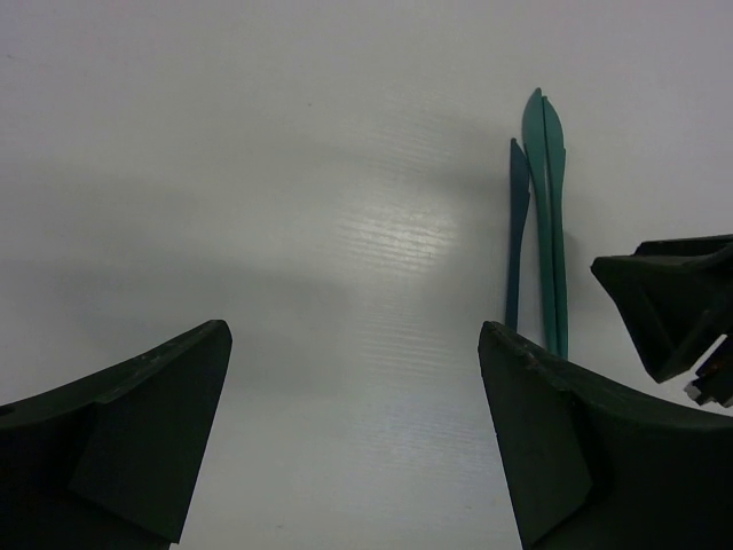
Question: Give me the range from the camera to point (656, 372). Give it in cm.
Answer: 22.9 cm

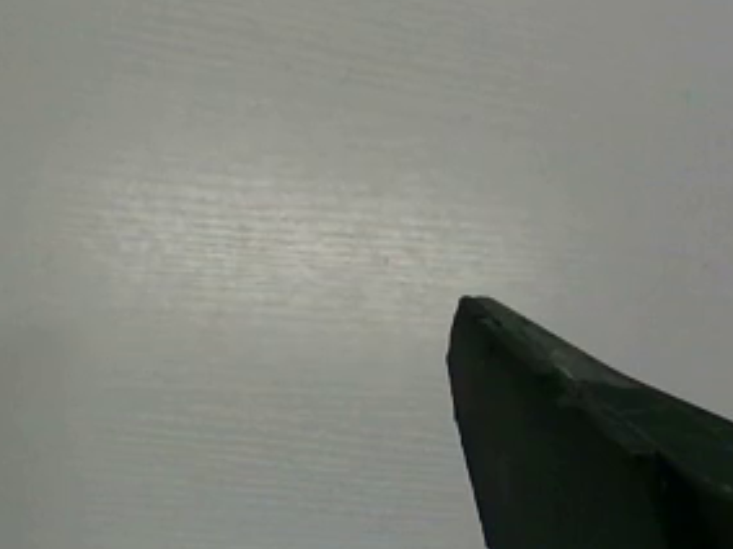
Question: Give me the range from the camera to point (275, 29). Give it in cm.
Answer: 34.8 cm

